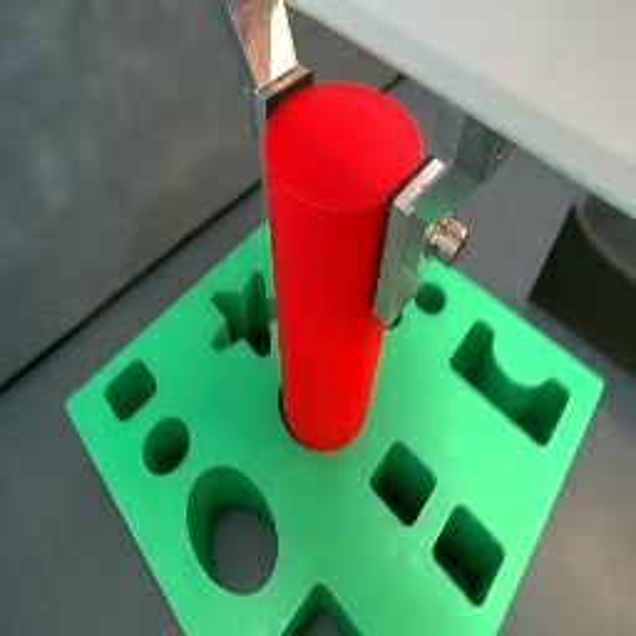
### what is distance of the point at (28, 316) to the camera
Approx. 29.7 cm.

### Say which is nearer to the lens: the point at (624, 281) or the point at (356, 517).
The point at (356, 517).

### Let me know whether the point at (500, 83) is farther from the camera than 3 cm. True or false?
True.

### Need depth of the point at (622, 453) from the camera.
Approx. 26.0 cm.

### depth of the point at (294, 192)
Approx. 11.3 cm.

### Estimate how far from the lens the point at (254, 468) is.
Approx. 21.0 cm.

